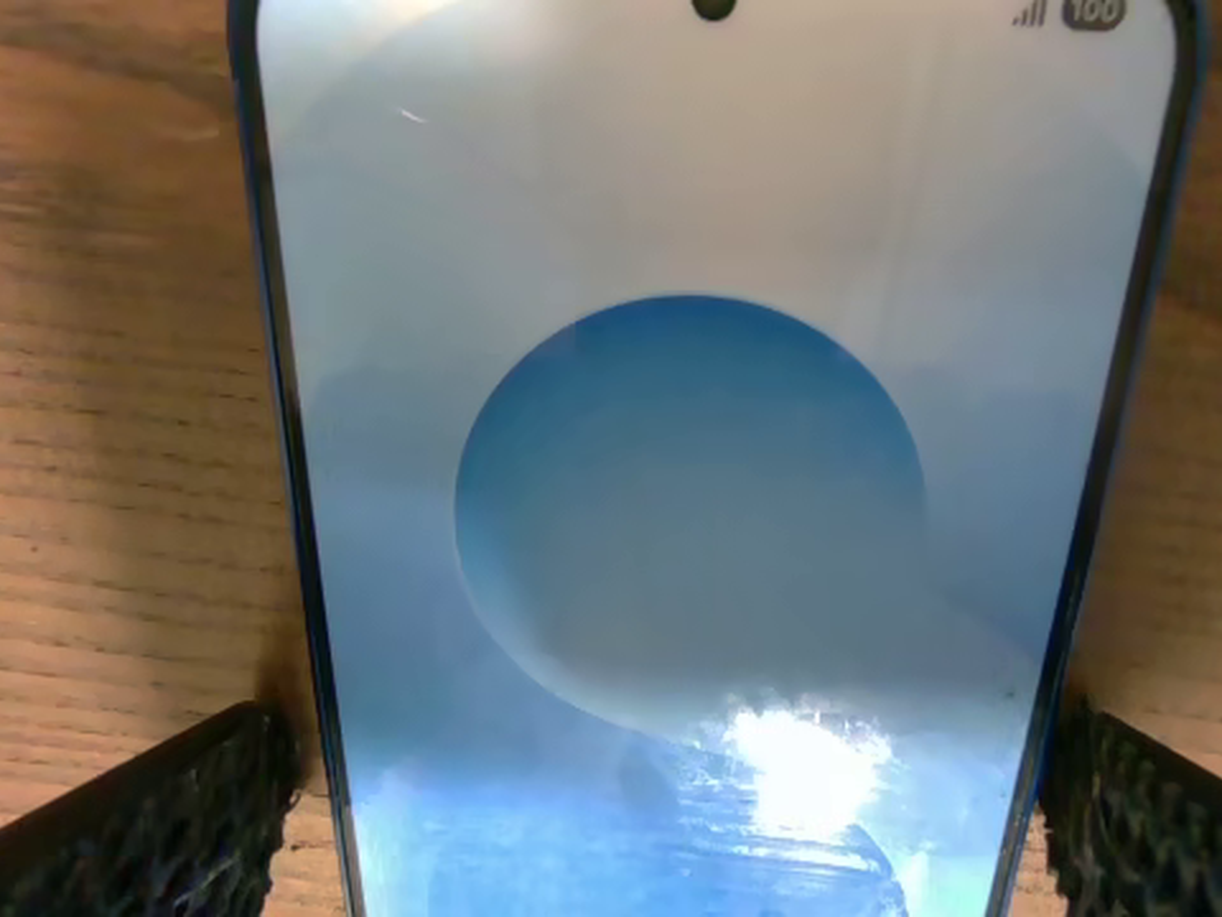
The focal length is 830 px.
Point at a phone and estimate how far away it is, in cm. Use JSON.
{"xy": [709, 253], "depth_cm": 7.5}
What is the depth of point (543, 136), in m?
0.072
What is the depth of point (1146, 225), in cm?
7.6
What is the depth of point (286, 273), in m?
0.077
